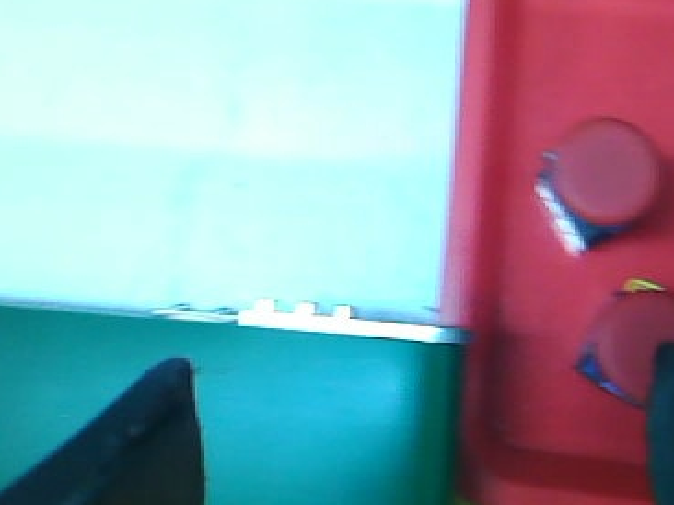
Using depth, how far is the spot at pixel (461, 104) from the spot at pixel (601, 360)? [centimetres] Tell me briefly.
Estimated: 12.1 cm.

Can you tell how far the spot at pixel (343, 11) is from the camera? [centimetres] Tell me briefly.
40.8 cm, roughly.

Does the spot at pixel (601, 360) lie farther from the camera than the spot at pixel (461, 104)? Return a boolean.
false

